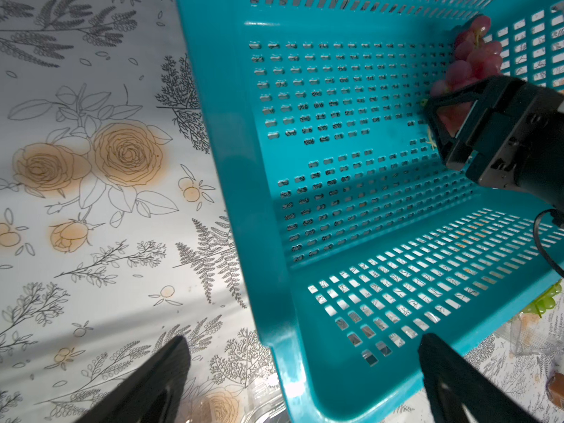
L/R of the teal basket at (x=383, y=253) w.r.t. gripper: Right.
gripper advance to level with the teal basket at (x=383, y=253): 11.6 cm.
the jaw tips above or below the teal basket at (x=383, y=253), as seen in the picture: Below.
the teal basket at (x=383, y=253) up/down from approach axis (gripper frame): Down by 4.4 cm.
